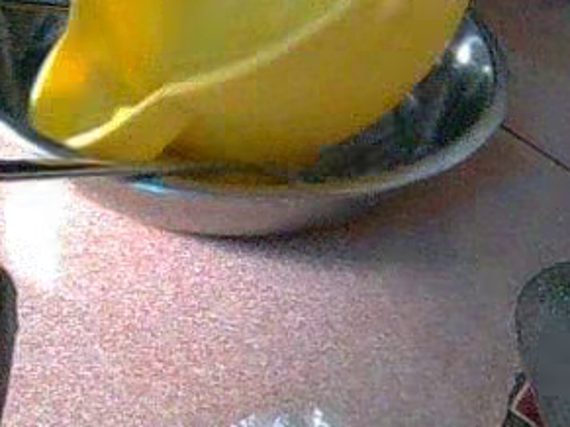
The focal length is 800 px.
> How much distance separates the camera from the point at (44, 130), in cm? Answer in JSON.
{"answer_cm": 20.9}
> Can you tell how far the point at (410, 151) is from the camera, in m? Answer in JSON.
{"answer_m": 0.239}
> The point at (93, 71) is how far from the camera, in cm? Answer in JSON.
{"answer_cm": 22.6}
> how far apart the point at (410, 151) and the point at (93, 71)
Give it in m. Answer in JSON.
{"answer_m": 0.096}
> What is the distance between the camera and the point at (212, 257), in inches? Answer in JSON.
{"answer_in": 8.1}
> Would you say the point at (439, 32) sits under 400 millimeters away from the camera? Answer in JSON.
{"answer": true}
